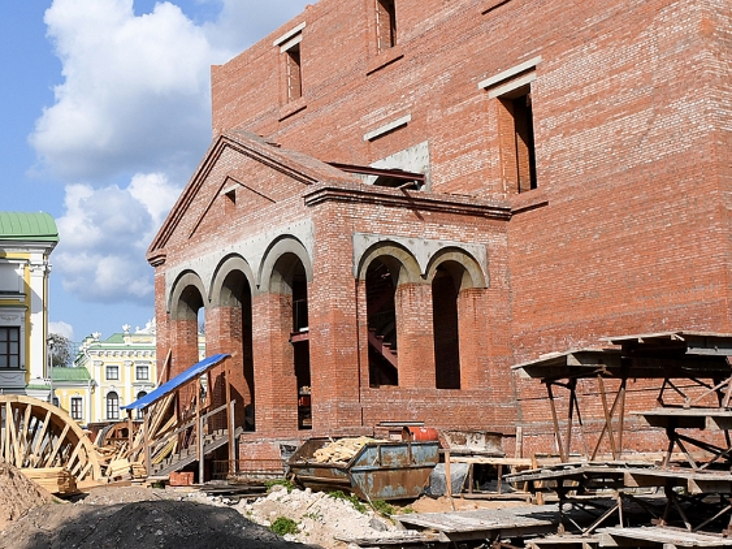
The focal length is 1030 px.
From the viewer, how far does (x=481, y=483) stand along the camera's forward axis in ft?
64.0

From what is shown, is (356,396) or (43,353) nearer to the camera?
(356,396)

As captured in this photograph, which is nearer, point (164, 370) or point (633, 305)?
point (633, 305)

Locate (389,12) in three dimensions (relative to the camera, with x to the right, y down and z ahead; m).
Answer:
(0.59, -7.49, 30.37)

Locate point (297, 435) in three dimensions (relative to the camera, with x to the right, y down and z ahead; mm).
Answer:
(-1510, 3514, 22363)

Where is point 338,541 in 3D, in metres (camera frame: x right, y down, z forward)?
(-0.40, 3.92, 14.99)

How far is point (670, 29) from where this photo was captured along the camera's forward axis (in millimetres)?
21425

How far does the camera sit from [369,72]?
1150 inches

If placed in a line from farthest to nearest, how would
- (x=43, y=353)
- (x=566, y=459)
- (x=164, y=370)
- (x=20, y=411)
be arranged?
1. (x=43, y=353)
2. (x=164, y=370)
3. (x=20, y=411)
4. (x=566, y=459)

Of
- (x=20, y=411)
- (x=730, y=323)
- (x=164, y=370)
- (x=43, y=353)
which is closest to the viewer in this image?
(x=730, y=323)

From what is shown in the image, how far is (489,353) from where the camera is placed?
2334 centimetres

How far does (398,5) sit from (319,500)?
52.8 feet

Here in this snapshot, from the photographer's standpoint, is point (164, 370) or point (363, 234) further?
point (164, 370)

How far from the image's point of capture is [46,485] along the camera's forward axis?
1864cm

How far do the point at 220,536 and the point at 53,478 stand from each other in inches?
324

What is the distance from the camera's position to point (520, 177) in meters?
25.5

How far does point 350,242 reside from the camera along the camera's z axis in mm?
21647

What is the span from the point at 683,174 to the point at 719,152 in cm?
76

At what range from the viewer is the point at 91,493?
19.6 meters

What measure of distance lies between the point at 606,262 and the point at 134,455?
36.6ft

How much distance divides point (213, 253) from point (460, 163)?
6.41 metres

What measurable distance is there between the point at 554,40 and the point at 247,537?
15.6 m

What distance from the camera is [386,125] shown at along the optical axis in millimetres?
28299
